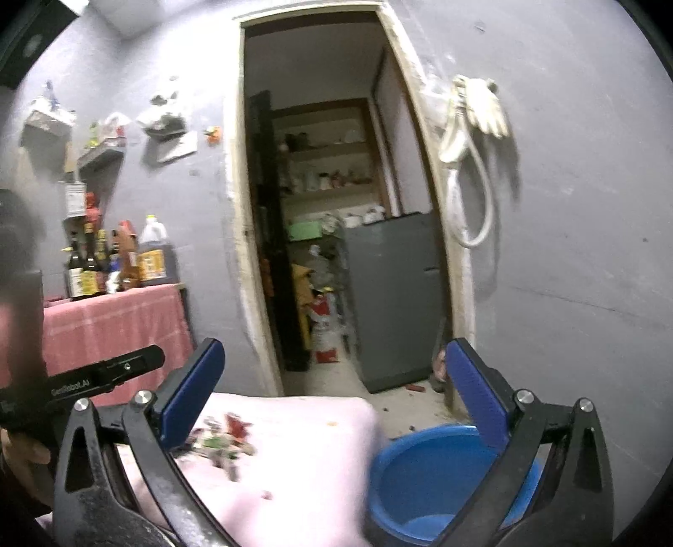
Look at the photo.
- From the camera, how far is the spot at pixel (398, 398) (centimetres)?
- Looks like 111.5 cm.
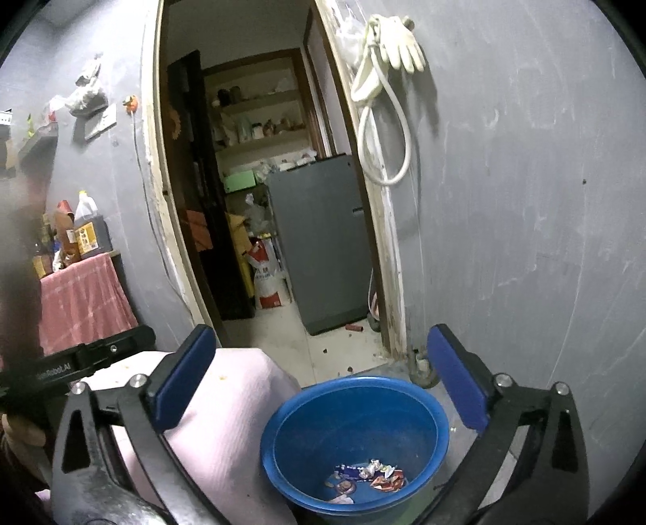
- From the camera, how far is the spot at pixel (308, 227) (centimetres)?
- Looks like 112.7 cm.
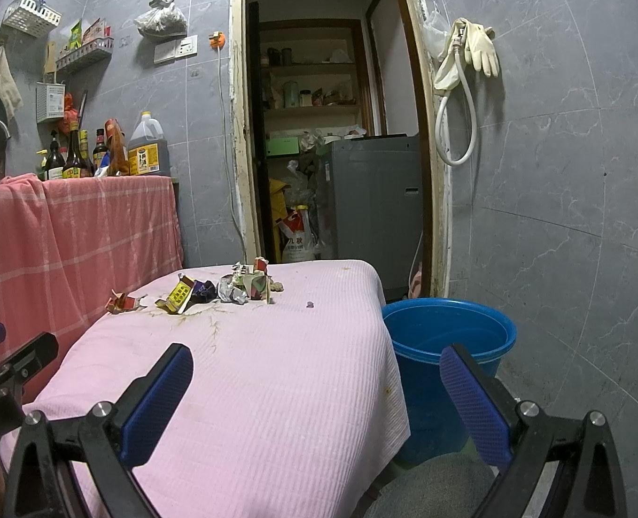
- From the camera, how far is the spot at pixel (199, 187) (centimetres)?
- Looks like 88.5 cm.
